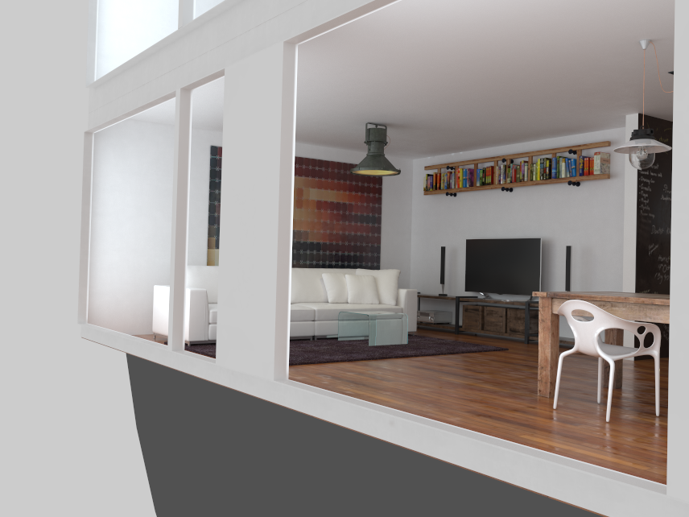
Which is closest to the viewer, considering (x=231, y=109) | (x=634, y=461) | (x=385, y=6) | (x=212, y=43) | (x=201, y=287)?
(x=634, y=461)

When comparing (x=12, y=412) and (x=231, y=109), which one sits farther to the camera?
(x=12, y=412)

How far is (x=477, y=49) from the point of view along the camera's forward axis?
5289 millimetres

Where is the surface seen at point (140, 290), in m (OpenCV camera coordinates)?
(-2.39, 0.37, 8.32)

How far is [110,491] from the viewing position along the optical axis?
8327 mm

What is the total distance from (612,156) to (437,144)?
88.8 inches

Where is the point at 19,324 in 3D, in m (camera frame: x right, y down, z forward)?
(-3.95, 0.81, 8.59)

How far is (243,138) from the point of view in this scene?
4.77m

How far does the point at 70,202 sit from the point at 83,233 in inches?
73.7

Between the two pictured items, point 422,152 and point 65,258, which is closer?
point 65,258

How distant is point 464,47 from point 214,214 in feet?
14.8

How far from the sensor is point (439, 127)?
27.2 ft

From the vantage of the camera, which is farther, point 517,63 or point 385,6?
point 517,63

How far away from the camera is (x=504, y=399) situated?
493cm

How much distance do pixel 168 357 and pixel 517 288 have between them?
473 centimetres

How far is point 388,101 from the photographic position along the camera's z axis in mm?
7013

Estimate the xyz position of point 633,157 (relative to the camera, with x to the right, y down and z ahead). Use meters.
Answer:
(1.99, -0.70, 4.97)

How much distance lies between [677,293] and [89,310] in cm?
688

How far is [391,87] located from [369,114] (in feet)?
3.99

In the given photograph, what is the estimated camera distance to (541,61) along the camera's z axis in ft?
18.3

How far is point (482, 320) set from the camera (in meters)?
9.24

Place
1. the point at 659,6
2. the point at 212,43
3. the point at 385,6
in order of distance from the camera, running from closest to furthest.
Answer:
the point at 385,6 < the point at 659,6 < the point at 212,43

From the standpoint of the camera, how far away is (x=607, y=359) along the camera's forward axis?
4335 mm
